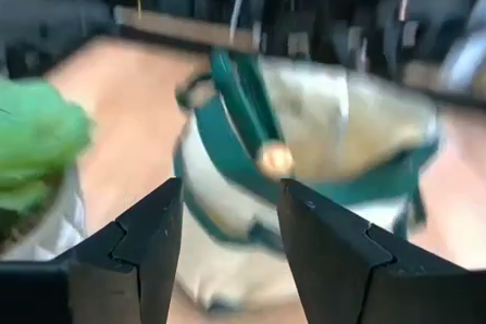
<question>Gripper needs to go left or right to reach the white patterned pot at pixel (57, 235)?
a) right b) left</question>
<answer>b)</answer>
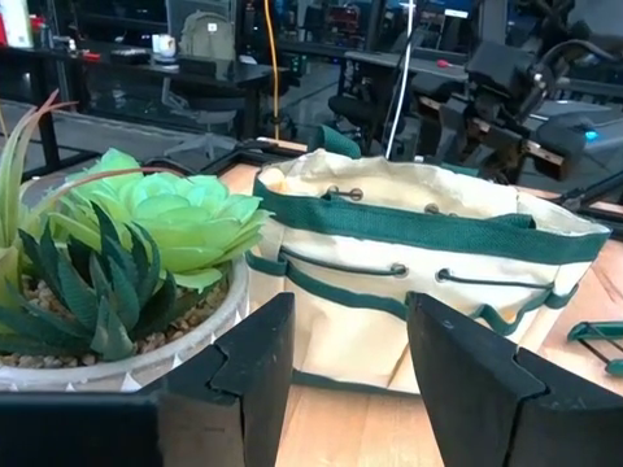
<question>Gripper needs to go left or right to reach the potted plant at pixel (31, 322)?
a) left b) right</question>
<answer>a)</answer>
